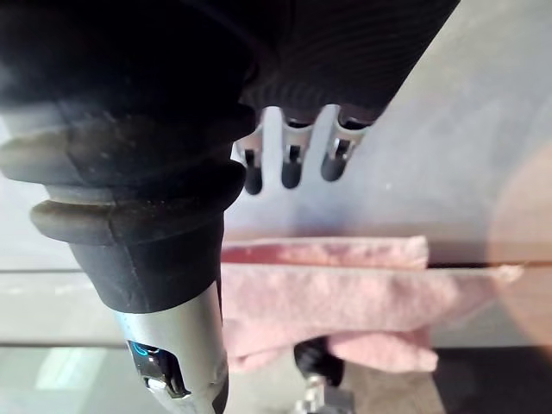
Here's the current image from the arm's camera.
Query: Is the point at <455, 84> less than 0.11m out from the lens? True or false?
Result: false
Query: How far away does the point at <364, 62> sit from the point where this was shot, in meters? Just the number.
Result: 0.074
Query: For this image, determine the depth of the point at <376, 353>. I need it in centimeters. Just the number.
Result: 38.6
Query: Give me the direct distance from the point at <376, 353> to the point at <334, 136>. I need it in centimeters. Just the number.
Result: 35.6
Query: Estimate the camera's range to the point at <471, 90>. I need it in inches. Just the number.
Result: 8.0
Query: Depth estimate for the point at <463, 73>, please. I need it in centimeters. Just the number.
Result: 19.6
